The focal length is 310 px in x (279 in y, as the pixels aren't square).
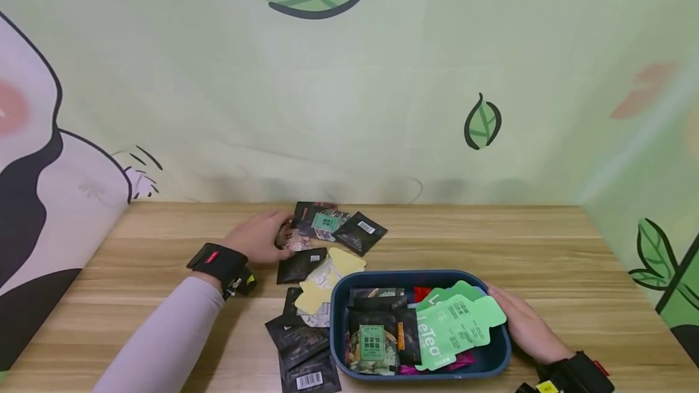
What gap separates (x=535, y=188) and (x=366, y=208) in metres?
0.350

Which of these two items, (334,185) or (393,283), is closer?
(393,283)

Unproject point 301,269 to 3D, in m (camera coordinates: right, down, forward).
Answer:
(-0.087, 0.148, 0.572)

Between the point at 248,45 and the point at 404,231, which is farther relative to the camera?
the point at 404,231

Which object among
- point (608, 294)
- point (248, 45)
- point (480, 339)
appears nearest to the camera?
point (480, 339)

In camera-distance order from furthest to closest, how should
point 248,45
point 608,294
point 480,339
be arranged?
1. point 608,294
2. point 248,45
3. point 480,339

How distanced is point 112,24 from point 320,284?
1.806ft

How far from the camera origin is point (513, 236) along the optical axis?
638 mm

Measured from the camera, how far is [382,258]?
23.58 inches

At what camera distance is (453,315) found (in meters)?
0.446

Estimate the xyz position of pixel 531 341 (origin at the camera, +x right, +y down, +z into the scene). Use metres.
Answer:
(0.242, 0.215, 0.418)

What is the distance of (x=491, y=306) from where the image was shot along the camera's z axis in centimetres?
44.0

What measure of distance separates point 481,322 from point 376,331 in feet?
0.477

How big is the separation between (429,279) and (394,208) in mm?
216

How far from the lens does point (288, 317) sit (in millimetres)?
509

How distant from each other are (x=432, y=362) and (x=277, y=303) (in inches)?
10.23

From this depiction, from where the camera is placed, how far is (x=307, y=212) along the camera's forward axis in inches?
25.80

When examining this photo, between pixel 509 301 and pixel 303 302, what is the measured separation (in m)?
0.318

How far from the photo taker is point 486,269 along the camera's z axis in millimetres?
569

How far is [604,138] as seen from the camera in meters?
0.528

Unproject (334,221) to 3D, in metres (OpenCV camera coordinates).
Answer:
(-0.030, 0.057, 0.645)

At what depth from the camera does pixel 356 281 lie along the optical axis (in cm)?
51.7
